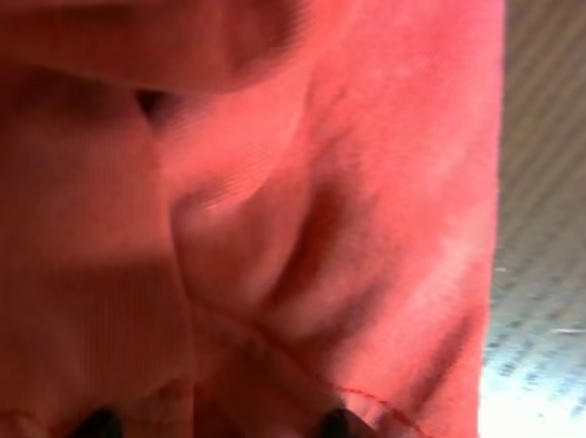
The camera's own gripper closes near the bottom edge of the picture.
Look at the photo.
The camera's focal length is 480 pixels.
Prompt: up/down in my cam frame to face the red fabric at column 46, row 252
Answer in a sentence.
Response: The gripper should go up.

